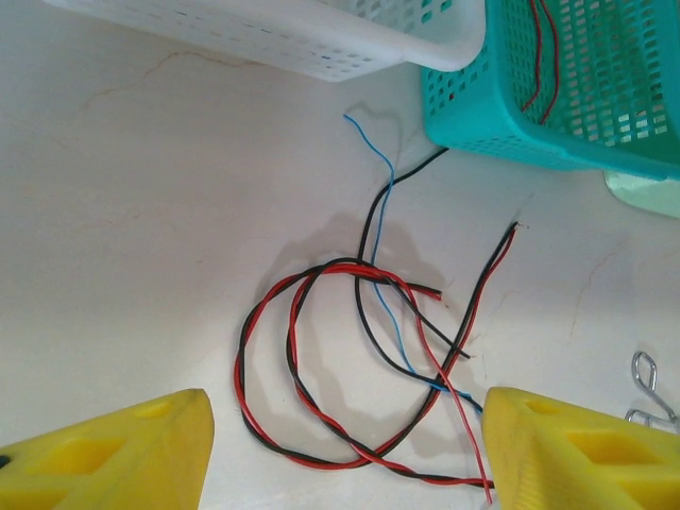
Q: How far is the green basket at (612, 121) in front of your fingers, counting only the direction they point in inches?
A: 14.2 inches
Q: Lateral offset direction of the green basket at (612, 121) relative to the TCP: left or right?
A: right
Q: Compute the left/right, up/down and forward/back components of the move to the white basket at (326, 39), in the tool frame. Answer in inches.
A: left: 0.4 inches, up: 3.1 inches, forward: 5.8 inches
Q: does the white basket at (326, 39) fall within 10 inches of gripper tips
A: yes
